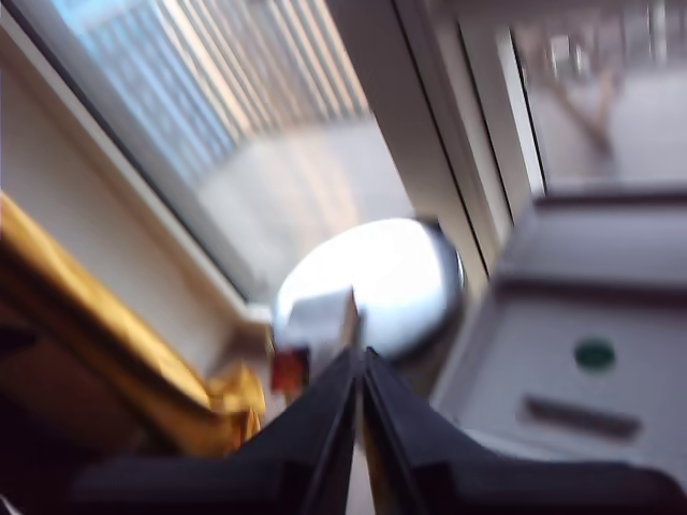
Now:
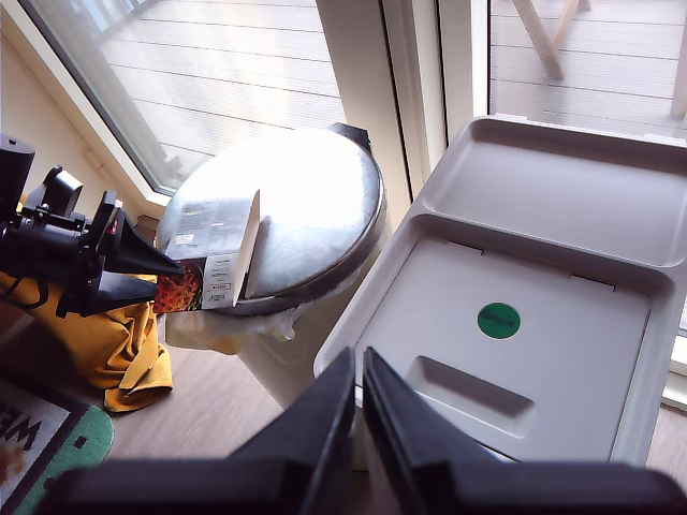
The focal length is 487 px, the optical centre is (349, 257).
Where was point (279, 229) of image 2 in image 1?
[373, 311]
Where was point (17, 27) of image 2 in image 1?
[136, 183]
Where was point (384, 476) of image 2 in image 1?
on the gripper
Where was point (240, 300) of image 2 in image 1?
hidden
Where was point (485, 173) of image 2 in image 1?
[553, 234]
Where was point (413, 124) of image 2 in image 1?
[478, 208]
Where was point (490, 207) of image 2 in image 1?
[564, 262]
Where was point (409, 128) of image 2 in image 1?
[472, 212]
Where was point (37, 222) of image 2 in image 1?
moved
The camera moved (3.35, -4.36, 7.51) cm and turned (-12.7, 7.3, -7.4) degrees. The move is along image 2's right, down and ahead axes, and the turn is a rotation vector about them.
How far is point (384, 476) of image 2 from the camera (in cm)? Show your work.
In image 1: it moves with the camera, so can't triangulate
Depth by eye: about 9.5 cm
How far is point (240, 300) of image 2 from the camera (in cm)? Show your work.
In image 1: hidden, so can't triangulate
Depth by eye: about 52.6 cm
